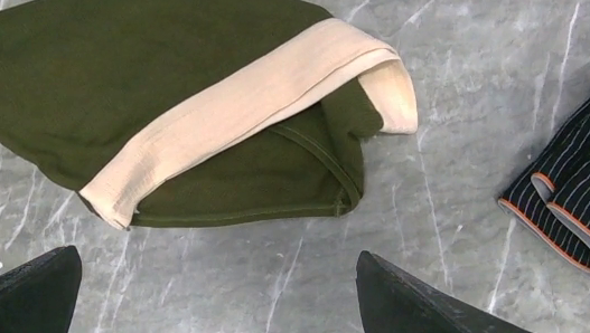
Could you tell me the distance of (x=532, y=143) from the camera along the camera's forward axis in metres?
0.327

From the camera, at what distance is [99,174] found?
0.275m

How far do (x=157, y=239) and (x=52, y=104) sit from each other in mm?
104

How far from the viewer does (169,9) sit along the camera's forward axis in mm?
295

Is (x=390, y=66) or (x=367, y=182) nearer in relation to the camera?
(x=390, y=66)

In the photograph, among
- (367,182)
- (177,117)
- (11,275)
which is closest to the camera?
(11,275)

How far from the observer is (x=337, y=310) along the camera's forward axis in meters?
0.311

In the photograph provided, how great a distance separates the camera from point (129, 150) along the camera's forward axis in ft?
0.931

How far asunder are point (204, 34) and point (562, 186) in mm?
228

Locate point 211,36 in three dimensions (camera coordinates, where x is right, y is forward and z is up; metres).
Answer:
(-0.052, 0.298, 0.080)

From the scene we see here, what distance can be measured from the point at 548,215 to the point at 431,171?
71 millimetres

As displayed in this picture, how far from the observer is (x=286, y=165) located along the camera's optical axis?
306 mm

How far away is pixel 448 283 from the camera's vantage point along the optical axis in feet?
1.044

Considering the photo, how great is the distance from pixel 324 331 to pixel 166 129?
16.3 centimetres

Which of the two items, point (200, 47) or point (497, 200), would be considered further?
point (497, 200)

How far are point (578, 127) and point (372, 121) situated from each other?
128 millimetres

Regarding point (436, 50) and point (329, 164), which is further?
point (436, 50)

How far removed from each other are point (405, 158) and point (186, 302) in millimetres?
169

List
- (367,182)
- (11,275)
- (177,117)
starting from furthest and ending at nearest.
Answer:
(367,182), (177,117), (11,275)

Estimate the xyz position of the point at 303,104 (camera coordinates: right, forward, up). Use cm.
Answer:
(0.4, 29.4, 3.6)

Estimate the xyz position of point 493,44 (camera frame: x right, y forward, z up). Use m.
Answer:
(0.123, 0.327, 0.076)

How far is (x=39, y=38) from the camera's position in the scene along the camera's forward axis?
0.905 feet

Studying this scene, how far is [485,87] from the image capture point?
1.068 ft
